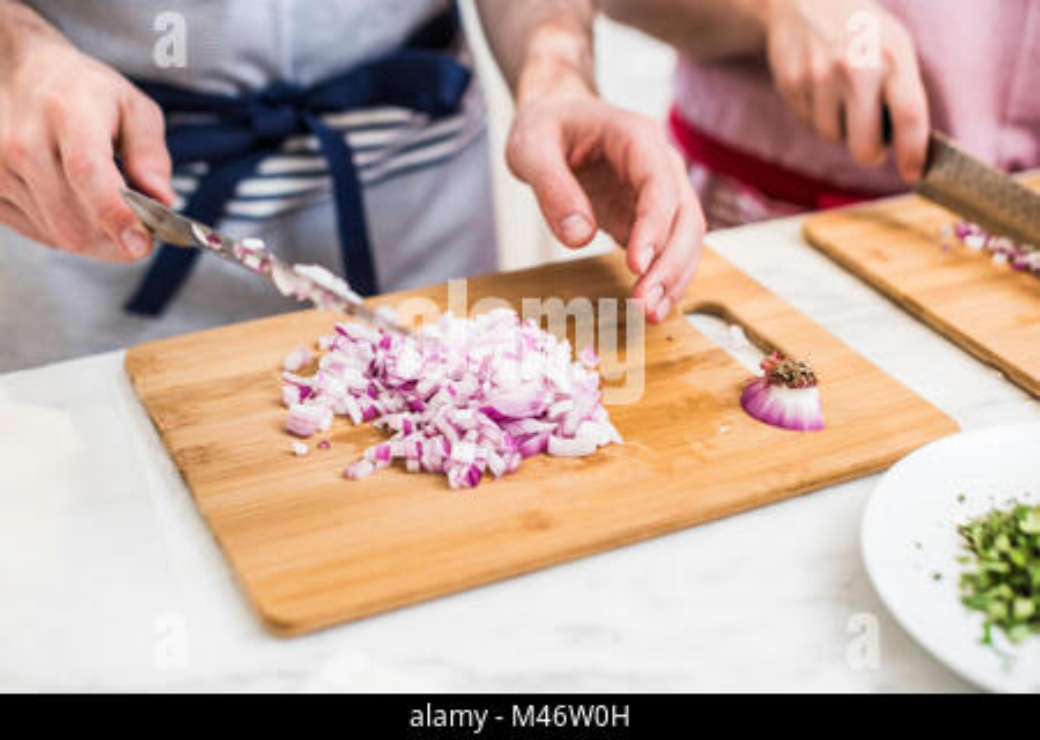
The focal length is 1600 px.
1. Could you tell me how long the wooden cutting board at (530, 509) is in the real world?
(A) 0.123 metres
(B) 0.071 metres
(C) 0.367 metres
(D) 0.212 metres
(C) 0.367 metres
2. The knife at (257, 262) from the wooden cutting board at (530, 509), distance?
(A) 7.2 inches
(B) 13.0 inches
(A) 7.2 inches
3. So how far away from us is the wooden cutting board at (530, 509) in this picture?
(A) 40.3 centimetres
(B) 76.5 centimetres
(B) 76.5 centimetres
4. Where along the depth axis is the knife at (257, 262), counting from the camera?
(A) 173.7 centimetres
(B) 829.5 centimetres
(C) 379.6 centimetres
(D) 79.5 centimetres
(D) 79.5 centimetres
